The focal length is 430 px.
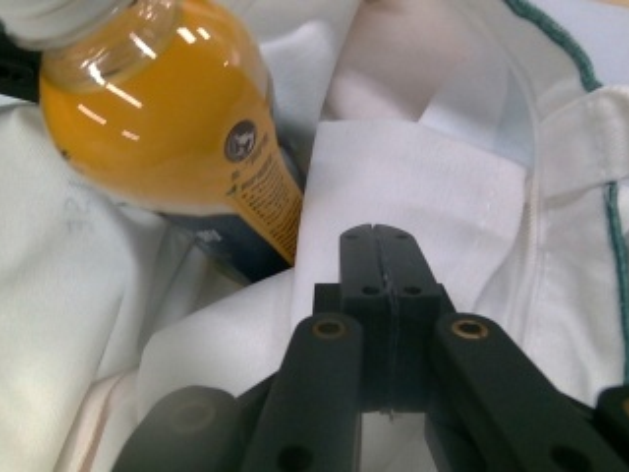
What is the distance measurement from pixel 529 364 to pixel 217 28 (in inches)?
3.90

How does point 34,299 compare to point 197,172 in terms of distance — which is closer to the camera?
point 197,172

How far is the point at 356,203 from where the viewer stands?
148 millimetres

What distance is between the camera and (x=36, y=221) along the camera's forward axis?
0.551ft

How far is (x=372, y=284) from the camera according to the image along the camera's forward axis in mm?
83

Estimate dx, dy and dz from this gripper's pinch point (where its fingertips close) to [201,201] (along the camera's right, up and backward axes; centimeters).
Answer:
(-4.5, 1.6, -0.7)

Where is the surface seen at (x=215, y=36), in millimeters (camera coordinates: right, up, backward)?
(-24, 48, -104)

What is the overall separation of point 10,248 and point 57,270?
0.019 m

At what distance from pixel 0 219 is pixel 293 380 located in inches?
6.35

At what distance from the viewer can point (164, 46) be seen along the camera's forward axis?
3.80 inches

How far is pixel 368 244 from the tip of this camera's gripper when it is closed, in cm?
1.1

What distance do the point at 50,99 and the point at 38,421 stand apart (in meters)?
0.130

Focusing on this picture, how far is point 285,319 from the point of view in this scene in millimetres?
138

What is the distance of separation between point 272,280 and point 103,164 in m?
0.072

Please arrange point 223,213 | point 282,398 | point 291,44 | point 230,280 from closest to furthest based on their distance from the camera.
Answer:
point 282,398 < point 223,213 < point 291,44 < point 230,280

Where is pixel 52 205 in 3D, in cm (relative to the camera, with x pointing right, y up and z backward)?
(-10.1, 1.2, -16.9)

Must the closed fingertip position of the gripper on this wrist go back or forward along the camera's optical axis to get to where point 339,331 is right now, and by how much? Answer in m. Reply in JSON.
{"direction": "back", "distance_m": 0.040}

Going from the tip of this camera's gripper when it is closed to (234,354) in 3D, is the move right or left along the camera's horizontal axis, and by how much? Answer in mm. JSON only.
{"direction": "left", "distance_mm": 39}

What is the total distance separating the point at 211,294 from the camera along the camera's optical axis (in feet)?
0.670

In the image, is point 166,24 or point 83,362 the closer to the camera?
point 166,24

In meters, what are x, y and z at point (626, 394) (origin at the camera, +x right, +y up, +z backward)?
(0.043, -0.022, -0.056)

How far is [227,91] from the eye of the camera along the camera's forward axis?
10.4 centimetres

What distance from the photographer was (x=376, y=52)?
0.616ft

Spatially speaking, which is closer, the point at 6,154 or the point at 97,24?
the point at 97,24

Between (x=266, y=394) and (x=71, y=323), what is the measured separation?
0.454ft

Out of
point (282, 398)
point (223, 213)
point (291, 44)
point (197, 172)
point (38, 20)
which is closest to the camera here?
point (282, 398)

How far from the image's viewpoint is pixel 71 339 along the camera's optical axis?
0.562 feet
